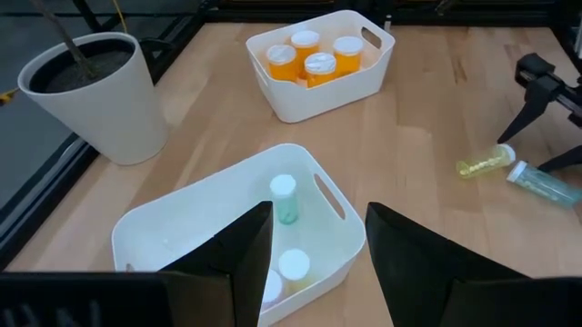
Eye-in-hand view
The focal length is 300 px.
If the image were displayed upside down on a monitor, which of the round white cap at (294, 262) or the pale teal medicine bottle at (284, 184) would a viewer see further up the screen?
the round white cap

If a horizontal line sweeps up the photo from its bottom edge, which would it touch first, the round white cap at (294, 262) or the pale teal medicine bottle at (284, 184)?
the round white cap

